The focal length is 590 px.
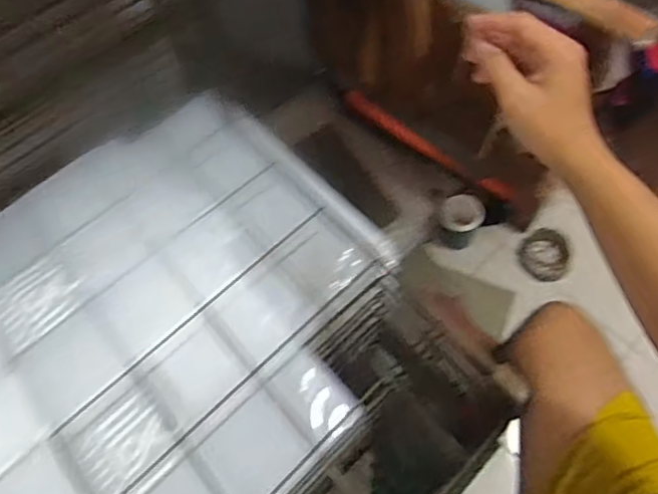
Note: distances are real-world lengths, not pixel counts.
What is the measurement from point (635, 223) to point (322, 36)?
90.1 centimetres

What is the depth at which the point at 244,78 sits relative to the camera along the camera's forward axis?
129.8 centimetres

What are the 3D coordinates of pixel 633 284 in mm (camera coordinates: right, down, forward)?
(217, 24, 427)

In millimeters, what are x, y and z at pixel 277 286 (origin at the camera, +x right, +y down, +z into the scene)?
(-62, 42, 743)

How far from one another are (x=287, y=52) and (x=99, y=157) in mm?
550

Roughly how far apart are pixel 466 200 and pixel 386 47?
0.332 meters

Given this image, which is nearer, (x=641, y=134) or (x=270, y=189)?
(x=270, y=189)

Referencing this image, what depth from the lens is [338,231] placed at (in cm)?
76.4

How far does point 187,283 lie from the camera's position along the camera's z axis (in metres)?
0.763

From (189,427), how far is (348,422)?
0.173 m

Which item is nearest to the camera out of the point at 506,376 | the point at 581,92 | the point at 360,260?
the point at 581,92

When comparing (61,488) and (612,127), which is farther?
(612,127)

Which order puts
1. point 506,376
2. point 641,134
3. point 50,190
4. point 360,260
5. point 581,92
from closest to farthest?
point 581,92 < point 506,376 < point 360,260 < point 50,190 < point 641,134

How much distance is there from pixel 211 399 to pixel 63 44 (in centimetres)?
47.2

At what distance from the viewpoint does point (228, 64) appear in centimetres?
127.5

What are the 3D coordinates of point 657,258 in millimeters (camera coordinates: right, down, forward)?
(226, 5, 409)

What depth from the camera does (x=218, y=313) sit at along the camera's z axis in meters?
0.742

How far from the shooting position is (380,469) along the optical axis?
3.133ft

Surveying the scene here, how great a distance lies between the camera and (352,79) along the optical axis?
121.6 centimetres

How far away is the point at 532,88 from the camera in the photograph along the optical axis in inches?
15.78

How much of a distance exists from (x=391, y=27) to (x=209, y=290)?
0.595 m

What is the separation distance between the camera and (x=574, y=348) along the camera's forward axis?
65.2 cm

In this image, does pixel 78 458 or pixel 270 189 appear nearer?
pixel 78 458
